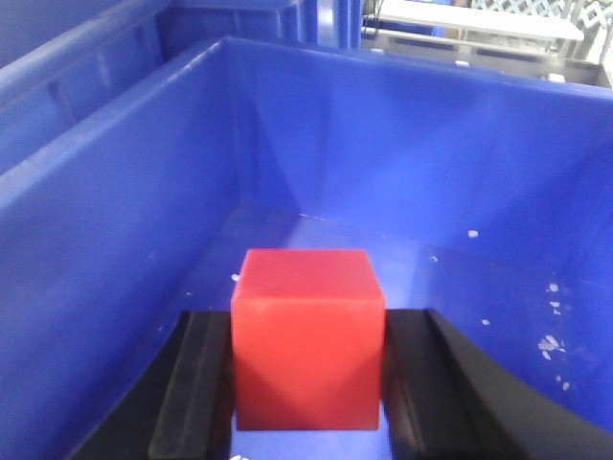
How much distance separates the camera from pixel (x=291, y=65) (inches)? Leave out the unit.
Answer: 15.4
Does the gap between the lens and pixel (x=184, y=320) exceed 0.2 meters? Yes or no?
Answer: no
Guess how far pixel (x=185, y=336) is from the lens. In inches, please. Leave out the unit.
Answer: 3.9
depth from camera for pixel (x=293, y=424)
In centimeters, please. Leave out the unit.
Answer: 10.6
